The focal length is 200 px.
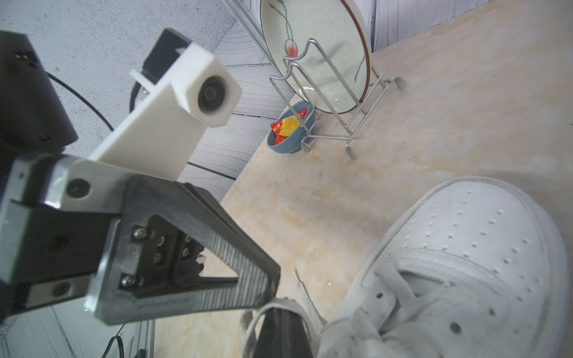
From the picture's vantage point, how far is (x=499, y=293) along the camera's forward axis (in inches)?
3.24

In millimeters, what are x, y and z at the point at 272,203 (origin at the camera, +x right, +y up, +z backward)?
(-19, -21, -363)

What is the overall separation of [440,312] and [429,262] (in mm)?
27

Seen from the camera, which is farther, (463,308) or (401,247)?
(401,247)

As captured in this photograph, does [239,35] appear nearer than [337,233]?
No

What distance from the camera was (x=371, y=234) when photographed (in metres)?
0.202

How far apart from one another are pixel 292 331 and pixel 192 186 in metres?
0.074

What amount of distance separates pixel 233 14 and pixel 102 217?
631mm

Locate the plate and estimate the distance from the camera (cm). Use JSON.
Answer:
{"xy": [325, 31], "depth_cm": 23.4}

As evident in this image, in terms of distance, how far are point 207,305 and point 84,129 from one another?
0.580 metres

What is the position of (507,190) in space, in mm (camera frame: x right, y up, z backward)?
(123, 1, -109)

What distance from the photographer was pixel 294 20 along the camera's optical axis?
0.854 feet

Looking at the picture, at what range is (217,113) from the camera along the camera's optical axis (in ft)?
0.372

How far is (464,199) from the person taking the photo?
12.0cm

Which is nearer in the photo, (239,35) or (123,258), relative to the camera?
(123,258)

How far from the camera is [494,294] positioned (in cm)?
8.2

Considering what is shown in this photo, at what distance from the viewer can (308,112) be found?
0.359 m

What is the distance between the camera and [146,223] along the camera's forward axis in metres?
0.085
